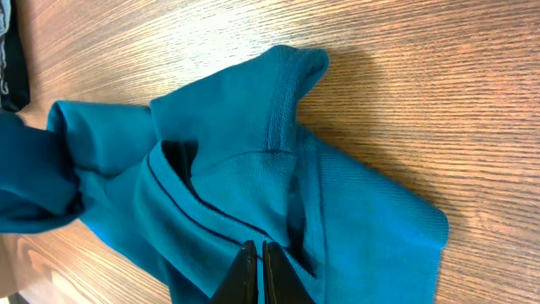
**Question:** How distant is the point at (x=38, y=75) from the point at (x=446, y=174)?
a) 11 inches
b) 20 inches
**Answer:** b

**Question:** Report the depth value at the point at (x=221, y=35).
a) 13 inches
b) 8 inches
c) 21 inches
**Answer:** b

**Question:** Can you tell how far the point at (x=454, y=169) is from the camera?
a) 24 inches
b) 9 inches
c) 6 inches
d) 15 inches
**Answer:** c

